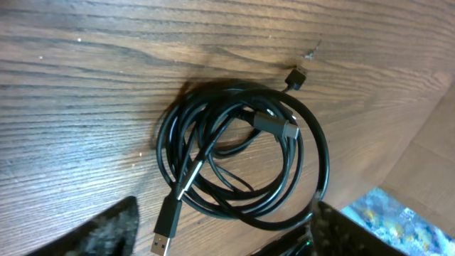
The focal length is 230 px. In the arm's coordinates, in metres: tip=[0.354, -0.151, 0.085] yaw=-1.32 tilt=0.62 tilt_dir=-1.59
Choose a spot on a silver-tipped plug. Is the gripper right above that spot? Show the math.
Silver-tipped plug: at (165, 238)
Going straight down, the gripper lands at: (148, 110)
Offset right in the image ≈ -0.020 m (measured in the arm's xy plane; from this camera angle, the point appears right of the landing spot)
Offset up in the image ≈ -0.068 m
Image right, in the arm's axes = (cos(yaw), sin(yaw)) = (cos(-1.32), sin(-1.32)) = (0.248, -0.969)
Image up, in the arm's axes = (-sin(yaw), cos(yaw)) = (0.969, 0.248)
Move = offset right × image right + offset up × image up = -0.020 × (0.248, -0.969) + (-0.068) × (0.969, 0.248) = (-0.071, 0.003) m
Goal = tip + move = (0.354, -0.151) + (-0.071, 0.003) = (0.283, -0.148) m
Length of the move = √((-0.071)² + 0.003²) = 0.071 m
Lined up (within 0.02 m)? 0.071 ≥ 0.02, so no
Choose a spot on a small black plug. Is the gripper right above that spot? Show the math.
Small black plug: at (298, 75)
Going straight down, the gripper lands at: (148, 110)
Offset right in the image ≈ 0.139 m
Offset up in the image ≈ -0.002 m
Image right, in the arm's axes = (cos(yaw), sin(yaw)) = (cos(-1.32), sin(-1.32)) = (0.248, -0.969)
Image up, in the arm's axes = (-sin(yaw), cos(yaw)) = (0.969, 0.248)
Move = offset right × image right + offset up × image up = 0.139 × (0.248, -0.969) + (-0.002) × (0.969, 0.248) = (0.033, -0.135) m
Goal = tip + move = (0.354, -0.151) + (0.033, -0.135) = (0.387, -0.286) m
Length of the move = √(0.033² + (-0.135)²) = 0.139 m
Lined up (within 0.02 m)? 0.139 ≥ 0.02, so no
